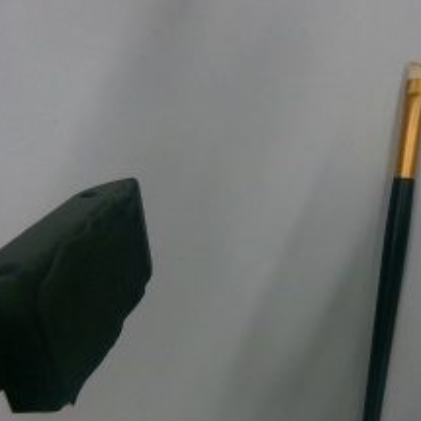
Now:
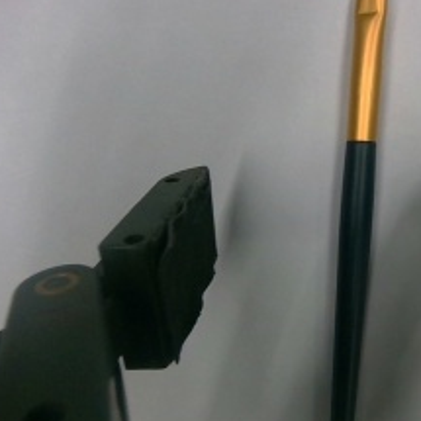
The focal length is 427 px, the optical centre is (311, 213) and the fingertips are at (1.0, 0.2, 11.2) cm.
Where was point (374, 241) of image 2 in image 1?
[409, 256]
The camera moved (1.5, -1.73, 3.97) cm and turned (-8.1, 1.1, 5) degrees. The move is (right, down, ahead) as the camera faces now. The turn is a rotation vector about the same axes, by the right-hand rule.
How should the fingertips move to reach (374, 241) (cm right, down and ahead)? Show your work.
Same point in image 1: (409, 256)
Lens distortion: small
Corrected for the turn = (409, 256) rotated by (8.1, -1.1, -5) degrees = (401, 187)
Shift in y = 187 - 241 = -54 px
Pixels from centre = 187 - 213 = -26 px
Depth = (focal length * move down - pixels from centre * move ahead) / shift = (427 * (-1.73) - (-26) * 3.97) / (-54) = (-738.71 - (-103.22)) / (-54) = -635.49 / (-54) = 11.8 cm
Right of the camera = (x - centre x) * depth / focal length = (374 - 311) * 11.8 / 427 = 1.7 cm
Down from the camera = (y - centre y) * depth / focal length = (241 - 213) * 11.8 / 427 = 0.8 cm
Offset = (right, down, depth) - fingertips = (1.7, 0.8, 11.8) - (1.0, 0.2, 11.2) = (0.7, 0.6, 0.6) cm
Would the fingertips close on that exact spot? yes
